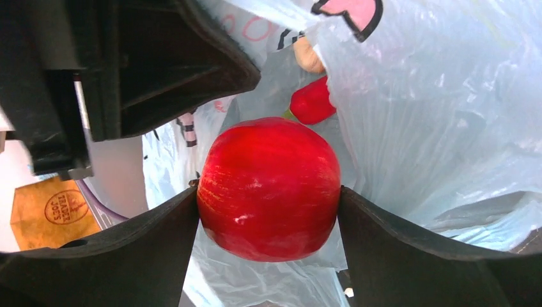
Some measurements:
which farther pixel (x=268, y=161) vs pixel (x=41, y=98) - pixel (x=268, y=161)
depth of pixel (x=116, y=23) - 6.8 centimetres
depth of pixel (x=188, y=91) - 12.9 centimetres
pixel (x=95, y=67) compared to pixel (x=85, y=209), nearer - pixel (x=95, y=67)
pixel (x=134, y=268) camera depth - 7.7 centimetres
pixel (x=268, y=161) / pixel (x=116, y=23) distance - 7.3 centimetres
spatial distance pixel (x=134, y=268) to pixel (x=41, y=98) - 5.0 centimetres
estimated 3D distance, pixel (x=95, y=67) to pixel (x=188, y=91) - 5.7 centimetres
